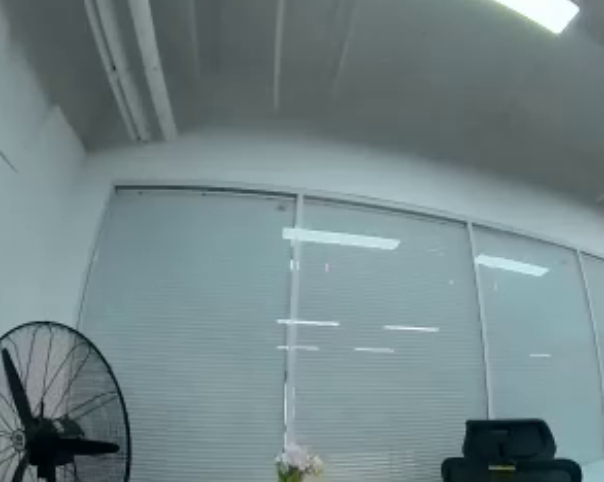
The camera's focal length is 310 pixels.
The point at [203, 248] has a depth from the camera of 1.73 metres.
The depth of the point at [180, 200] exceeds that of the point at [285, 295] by 0.26 metres.
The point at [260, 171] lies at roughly 1.99 metres from the camera.
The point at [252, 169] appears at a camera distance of 1.99 metres.
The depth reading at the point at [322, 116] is 2.30 metres.
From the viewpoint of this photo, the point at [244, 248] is 1.74 metres away.
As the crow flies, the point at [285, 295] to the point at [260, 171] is 0.81 metres.
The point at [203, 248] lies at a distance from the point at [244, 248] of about 0.22 metres.
